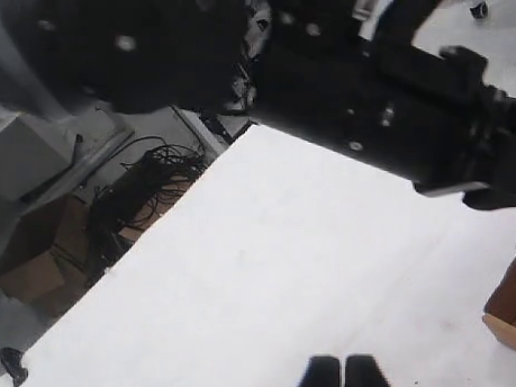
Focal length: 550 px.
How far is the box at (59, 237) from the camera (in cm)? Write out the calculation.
True span ≈ 43.1 cm
Edges: (29, 304), (78, 199)
Span in the image = sqrt((78 - 29)^2 + (304 - 199)^2) = 116 px
Depth = focal length * true span / span in the image = 550 * 43.1 / 116 = 204.4 cm
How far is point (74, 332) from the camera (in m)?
0.694
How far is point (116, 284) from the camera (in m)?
0.718
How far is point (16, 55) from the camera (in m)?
0.210
